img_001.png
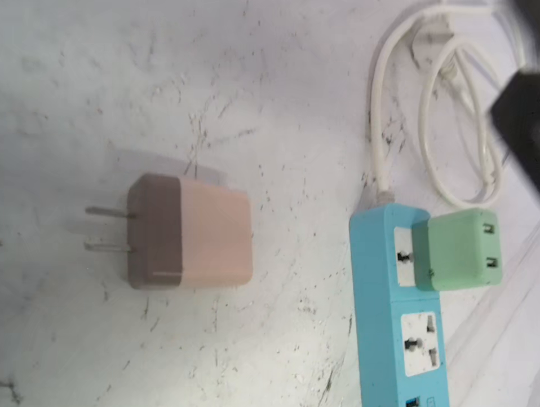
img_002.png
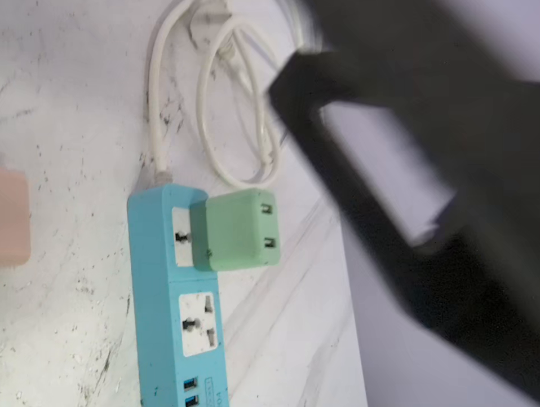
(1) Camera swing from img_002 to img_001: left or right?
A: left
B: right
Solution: A
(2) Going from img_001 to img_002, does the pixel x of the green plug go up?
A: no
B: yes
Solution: A
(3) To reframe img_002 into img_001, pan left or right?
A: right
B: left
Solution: B
